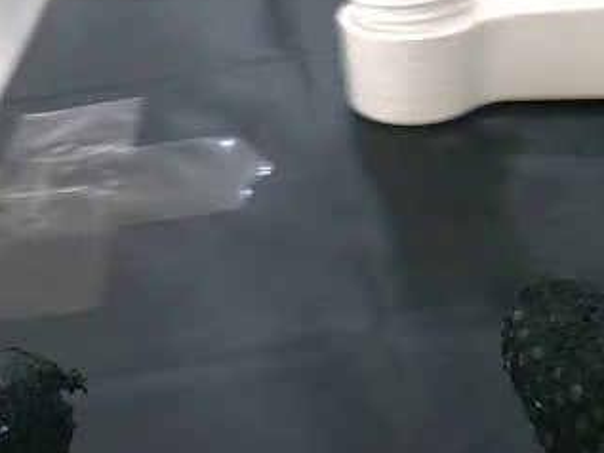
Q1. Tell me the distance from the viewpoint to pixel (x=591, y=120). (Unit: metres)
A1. 0.290 m

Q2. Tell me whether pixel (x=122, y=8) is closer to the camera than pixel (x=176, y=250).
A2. no

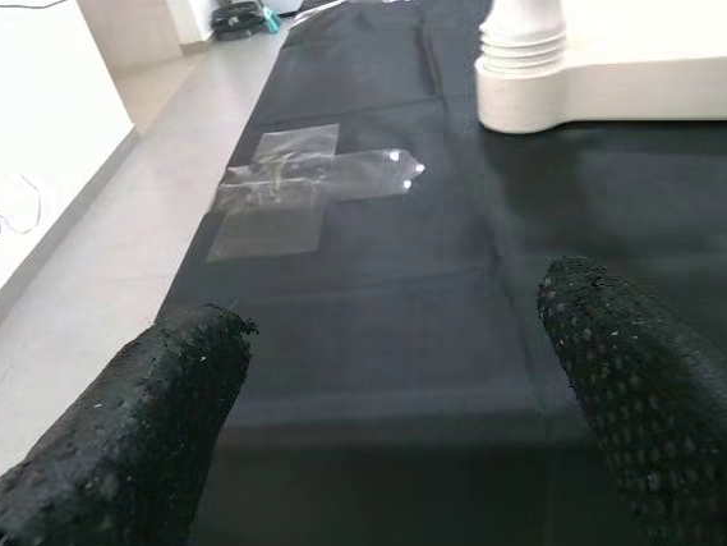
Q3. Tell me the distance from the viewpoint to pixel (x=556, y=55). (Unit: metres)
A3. 0.286 m

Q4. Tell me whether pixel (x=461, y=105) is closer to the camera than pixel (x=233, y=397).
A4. no

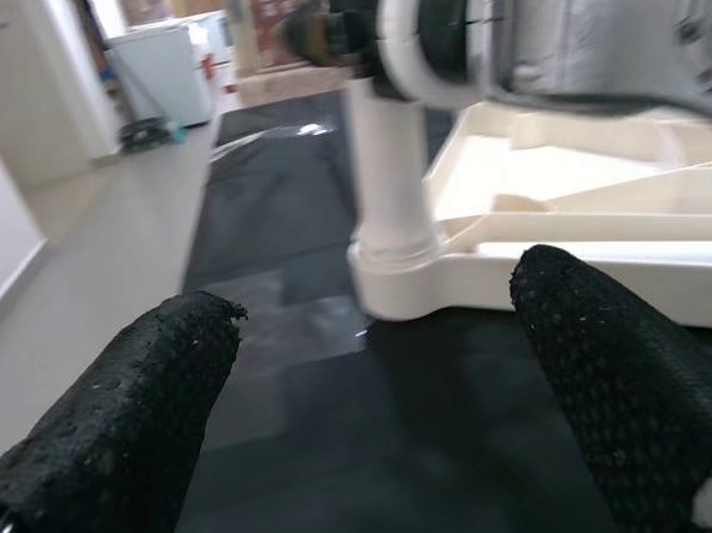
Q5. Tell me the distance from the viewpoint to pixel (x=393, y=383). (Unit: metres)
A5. 0.260 m

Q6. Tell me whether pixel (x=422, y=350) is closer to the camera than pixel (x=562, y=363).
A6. no

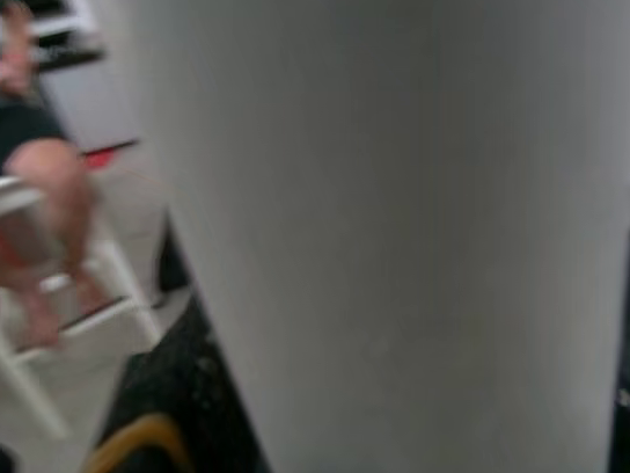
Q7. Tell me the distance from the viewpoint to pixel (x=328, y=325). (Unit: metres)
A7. 0.052 m

